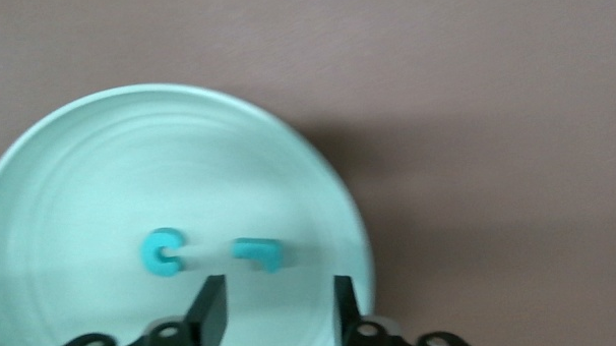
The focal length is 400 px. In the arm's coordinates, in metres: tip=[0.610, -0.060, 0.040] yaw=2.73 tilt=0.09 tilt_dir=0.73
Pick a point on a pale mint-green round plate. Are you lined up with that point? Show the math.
Pale mint-green round plate: pixel (96, 164)
Going straight down, the gripper lands at: (285, 256)
Error right in the image ≈ -0.095 m
Error up in the image ≈ 0.049 m
Image right, in the arm's axes = (cos(yaw), sin(yaw)) = (cos(2.73), sin(2.73)) = (-0.916, 0.400)
Image up, in the arm's axes = (-sin(yaw), cos(yaw)) = (-0.400, -0.916)
Move = error right * image right + error up * image up = -0.095 * (-0.916, 0.400) + 0.049 * (-0.400, -0.916) = (0.067, -0.083) m
Goal = tip + move = (0.610, -0.060) + (0.067, -0.083) = (0.677, -0.143) m
Distance to move = sqrt(0.067^2 + (-0.083)^2) = 0.107 m
Lined up (within 0.02 m)? 0.107 >= 0.02, so no
